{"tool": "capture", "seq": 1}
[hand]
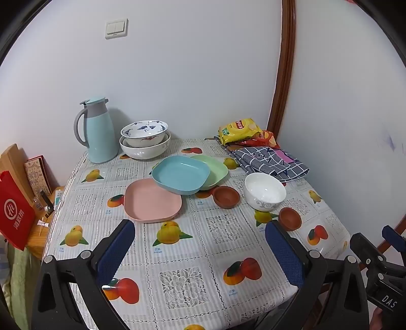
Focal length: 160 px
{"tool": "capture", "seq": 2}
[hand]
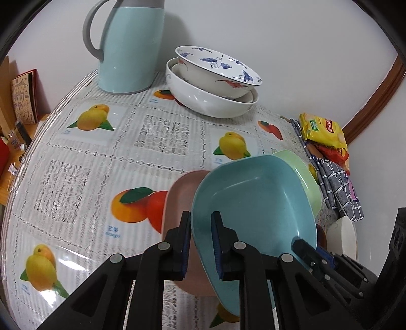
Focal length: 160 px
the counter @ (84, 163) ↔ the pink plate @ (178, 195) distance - 0.134 metres
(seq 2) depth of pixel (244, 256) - 0.069 metres
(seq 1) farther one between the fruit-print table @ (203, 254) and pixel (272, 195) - pixel (272, 195)
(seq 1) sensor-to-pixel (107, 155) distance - 0.509 metres
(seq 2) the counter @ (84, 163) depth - 0.162 metres
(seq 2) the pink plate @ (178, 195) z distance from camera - 0.166 metres
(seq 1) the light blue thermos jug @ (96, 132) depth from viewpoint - 0.437 metres
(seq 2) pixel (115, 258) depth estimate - 0.064 metres
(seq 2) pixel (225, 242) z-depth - 0.082 metres
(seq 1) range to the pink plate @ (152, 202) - 0.382 metres
